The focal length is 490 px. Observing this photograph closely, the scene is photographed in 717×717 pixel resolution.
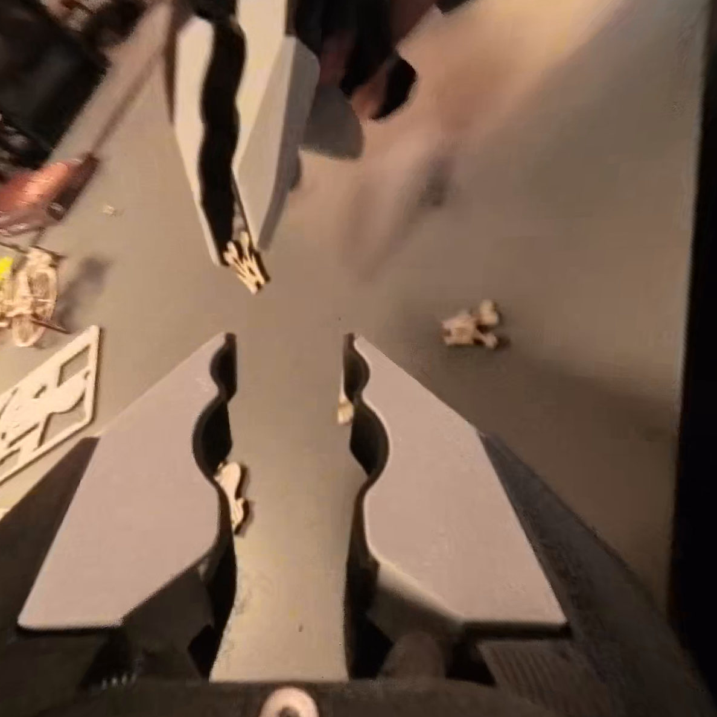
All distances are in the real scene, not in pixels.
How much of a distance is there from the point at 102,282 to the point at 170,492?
0.358 meters

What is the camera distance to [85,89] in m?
2.001

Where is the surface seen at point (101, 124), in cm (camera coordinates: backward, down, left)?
(-63.6, -31.5, 35.4)

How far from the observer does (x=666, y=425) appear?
0.146m

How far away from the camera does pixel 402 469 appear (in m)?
0.088

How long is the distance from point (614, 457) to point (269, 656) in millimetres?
125

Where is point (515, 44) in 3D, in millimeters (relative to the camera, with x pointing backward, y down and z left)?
(-278, -161, -77)

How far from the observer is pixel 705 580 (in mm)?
126

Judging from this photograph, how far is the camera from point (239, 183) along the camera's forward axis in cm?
16.1

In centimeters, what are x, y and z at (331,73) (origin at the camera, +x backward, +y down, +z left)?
(-19.0, -10.6, 1.3)

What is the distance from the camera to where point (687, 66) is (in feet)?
0.706

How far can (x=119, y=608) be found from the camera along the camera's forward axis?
0.058m

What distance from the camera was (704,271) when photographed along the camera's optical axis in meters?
0.171

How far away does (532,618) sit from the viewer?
0.215 feet

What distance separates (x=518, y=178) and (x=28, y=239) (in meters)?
0.561
